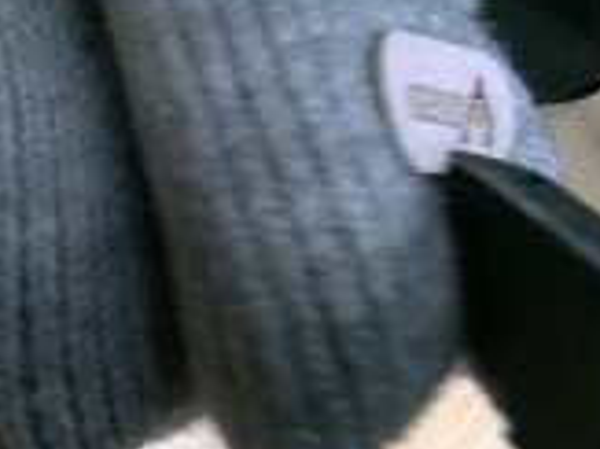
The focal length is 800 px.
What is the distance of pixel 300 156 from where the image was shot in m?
0.083

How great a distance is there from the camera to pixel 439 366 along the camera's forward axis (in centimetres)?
9.0

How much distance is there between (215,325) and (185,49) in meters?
0.030

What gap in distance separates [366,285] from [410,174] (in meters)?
0.013

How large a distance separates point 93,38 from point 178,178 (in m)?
0.023

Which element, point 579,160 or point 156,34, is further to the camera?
point 579,160

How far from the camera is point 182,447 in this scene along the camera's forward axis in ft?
0.448

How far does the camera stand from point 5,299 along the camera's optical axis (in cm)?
8.4

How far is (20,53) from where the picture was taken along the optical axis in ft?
0.285

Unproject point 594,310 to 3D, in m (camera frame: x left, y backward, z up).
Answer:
(-0.025, -0.078, -0.007)

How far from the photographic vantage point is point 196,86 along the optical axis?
0.083m

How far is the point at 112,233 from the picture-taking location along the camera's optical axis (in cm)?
8.7

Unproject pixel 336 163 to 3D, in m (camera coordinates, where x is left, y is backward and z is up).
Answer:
(-0.003, -0.084, 0.006)

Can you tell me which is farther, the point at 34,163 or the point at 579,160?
the point at 579,160

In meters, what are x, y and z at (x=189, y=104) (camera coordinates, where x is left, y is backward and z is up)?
(0.012, -0.083, 0.013)

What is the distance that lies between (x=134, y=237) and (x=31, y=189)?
13 mm

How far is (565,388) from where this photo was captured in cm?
8.3

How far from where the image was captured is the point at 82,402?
10.0 centimetres

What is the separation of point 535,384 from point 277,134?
0.116ft
